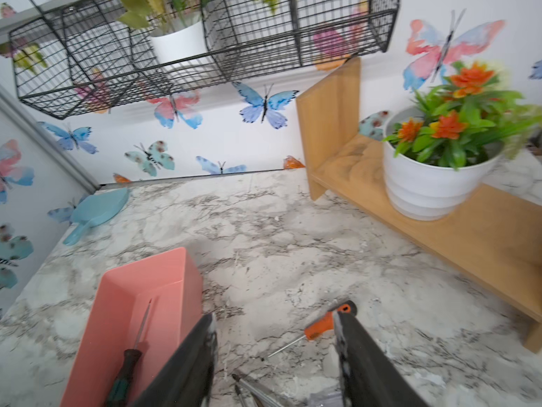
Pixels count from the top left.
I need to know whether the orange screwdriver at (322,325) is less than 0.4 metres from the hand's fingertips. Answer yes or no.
Yes
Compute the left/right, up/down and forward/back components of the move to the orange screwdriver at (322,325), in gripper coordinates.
Right 0.075 metres, then down 0.219 metres, then forward 0.164 metres
